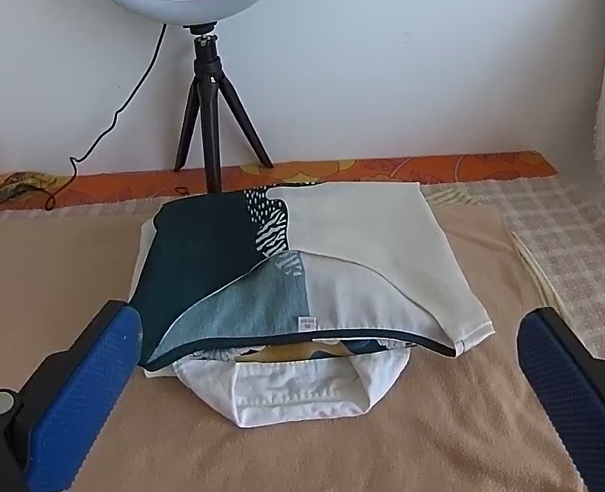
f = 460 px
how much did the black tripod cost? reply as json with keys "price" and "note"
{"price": null, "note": "can't tell the price from a photo"}
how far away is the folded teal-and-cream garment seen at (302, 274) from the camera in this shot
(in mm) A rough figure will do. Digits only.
363
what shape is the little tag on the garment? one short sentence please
it's a small rectangle.
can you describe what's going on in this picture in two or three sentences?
some folded clothes are stacked on a tan blanket, with a dark teal and cream garment on top and a white one poking out below. behind them a black tripod stands near a plain pale wall, with an orange patterned cloth along the back. the blue pads of a gripper reach in from both sides.
